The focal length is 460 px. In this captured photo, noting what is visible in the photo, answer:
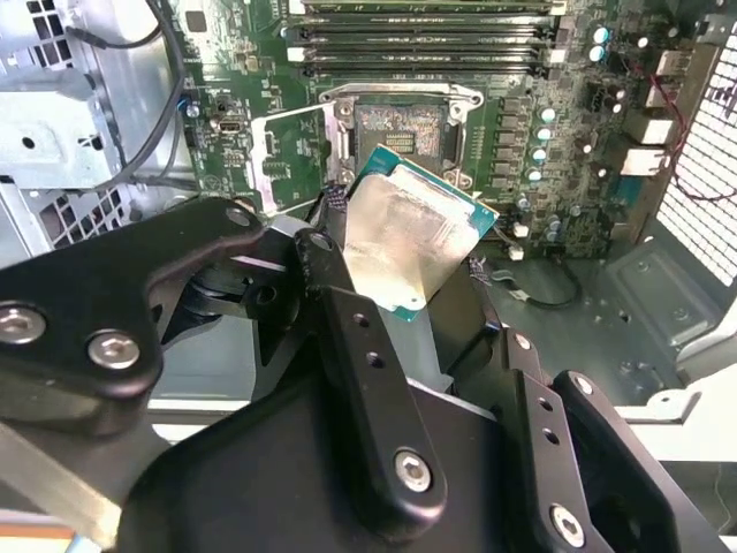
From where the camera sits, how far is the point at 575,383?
4.30 inches

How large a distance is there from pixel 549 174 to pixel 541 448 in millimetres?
271

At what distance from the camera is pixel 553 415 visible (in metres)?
0.091

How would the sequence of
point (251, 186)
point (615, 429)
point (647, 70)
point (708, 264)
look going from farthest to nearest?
point (251, 186) > point (647, 70) > point (708, 264) > point (615, 429)

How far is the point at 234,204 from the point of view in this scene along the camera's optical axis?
0.352 feet

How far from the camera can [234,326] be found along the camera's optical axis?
0.292 metres

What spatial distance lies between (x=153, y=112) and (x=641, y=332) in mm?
337

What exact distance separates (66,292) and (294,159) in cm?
26.0

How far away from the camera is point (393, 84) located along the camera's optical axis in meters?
0.280

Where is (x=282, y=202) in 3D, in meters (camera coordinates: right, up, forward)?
(-0.060, 0.052, 0.330)

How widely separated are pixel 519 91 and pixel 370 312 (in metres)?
0.244

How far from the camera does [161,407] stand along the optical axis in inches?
9.25

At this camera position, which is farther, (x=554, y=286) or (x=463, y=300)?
(x=554, y=286)

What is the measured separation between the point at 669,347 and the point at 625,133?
13.7cm

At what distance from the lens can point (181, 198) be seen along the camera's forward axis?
1.141ft

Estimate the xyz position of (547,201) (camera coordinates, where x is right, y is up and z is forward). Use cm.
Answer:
(12.9, 5.2, 32.3)

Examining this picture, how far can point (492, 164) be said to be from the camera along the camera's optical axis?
1.007 feet

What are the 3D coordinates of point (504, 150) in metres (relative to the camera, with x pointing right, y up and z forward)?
(0.090, 0.081, 0.297)

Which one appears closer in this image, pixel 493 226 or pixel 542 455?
pixel 542 455

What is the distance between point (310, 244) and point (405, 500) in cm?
6.7

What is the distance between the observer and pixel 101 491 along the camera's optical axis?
0.054m

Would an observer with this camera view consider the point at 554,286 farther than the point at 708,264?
Yes

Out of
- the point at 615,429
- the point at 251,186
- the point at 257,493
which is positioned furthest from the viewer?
the point at 251,186
